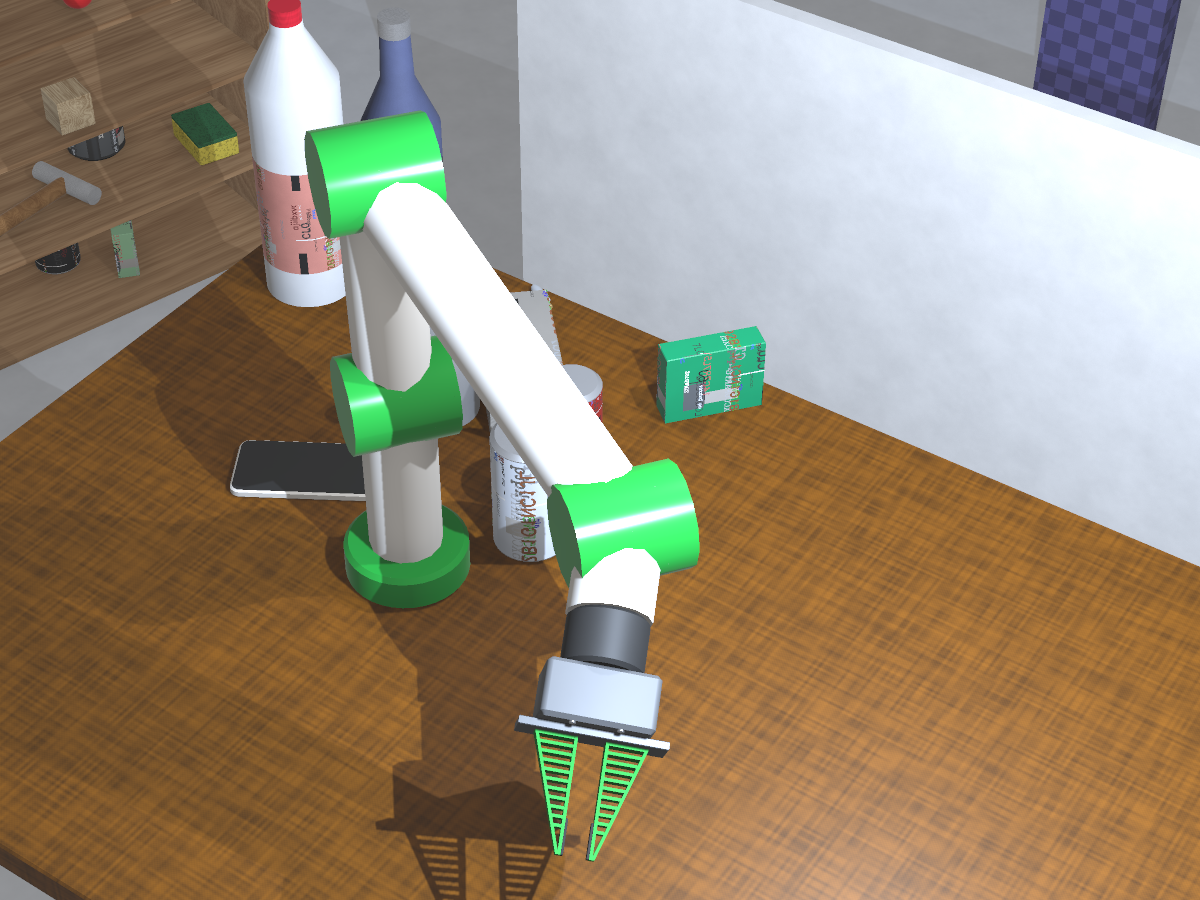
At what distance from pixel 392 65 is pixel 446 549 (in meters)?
0.46

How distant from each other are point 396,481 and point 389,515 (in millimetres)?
40

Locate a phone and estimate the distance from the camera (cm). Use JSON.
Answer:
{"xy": [297, 471], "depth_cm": 204.7}

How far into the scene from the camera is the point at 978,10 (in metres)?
3.94

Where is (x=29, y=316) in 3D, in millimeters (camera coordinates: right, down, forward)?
(-818, -191, 3289)

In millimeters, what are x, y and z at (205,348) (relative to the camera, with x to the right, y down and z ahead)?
(-376, -97, 2189)

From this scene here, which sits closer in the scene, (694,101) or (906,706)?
(906,706)

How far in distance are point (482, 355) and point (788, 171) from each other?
0.91 m

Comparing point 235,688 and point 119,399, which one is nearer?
point 235,688

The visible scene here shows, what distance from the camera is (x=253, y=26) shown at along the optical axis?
3.23 m

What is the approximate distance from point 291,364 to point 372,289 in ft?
1.46

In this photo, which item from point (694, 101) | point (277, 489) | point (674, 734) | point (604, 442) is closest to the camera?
point (604, 442)

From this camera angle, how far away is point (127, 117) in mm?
3123

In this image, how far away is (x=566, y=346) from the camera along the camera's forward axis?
2.19m

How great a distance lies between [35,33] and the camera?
3.00 m

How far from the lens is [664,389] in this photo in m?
2.09

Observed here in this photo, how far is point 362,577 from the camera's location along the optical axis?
1920 millimetres

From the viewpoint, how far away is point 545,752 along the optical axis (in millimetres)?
1575
